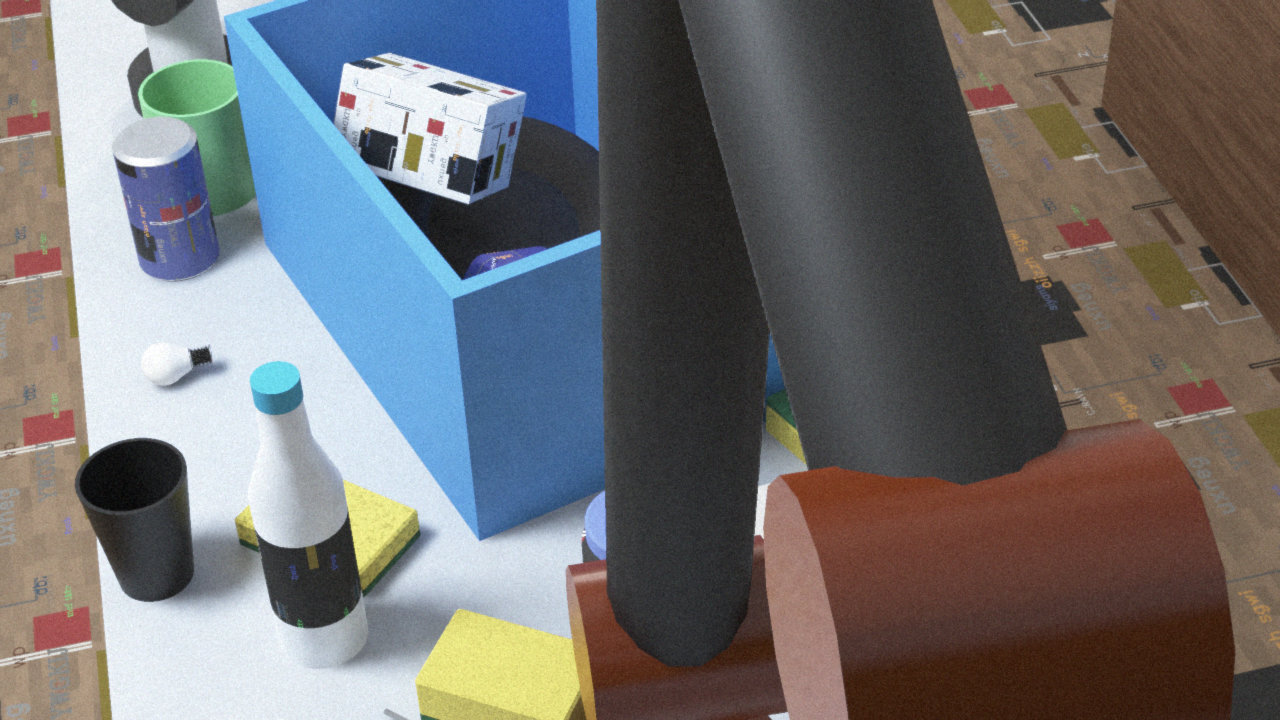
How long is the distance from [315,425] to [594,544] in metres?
0.349

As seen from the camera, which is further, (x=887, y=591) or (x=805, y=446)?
(x=805, y=446)

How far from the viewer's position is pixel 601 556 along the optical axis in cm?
129.8

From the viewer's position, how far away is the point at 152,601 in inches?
56.47

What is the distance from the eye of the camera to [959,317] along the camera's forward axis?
2.028 feet

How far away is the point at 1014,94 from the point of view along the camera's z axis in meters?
3.388

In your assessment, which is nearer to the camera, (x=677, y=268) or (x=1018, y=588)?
(x=1018, y=588)

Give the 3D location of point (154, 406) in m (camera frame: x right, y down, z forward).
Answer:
(-0.369, 0.035, 1.587)

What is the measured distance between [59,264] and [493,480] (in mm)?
1858

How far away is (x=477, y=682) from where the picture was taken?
4.332 feet

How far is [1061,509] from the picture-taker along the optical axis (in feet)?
1.945

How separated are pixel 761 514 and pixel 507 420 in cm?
19.5

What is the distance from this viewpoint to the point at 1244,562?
2.595 m

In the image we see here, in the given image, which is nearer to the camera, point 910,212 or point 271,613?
point 910,212

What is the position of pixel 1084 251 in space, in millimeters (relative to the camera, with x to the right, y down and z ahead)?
(654, -160, 3074)

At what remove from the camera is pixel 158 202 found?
1645mm

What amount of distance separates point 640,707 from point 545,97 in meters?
0.756
